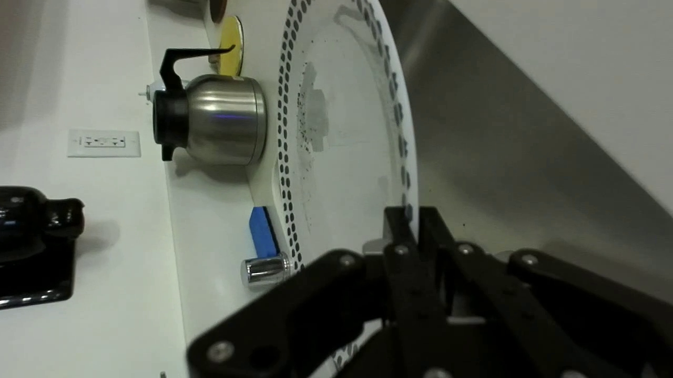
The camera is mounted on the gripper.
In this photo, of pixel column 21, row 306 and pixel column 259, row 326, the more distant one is pixel column 21, row 306.
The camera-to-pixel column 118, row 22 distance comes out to 97.8 cm.
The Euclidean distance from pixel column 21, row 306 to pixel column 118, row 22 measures 75.8 cm.
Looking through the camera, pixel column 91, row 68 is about 84.0 cm away.
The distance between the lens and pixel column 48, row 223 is 50.8 cm.
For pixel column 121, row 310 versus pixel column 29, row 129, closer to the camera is pixel column 121, row 310.
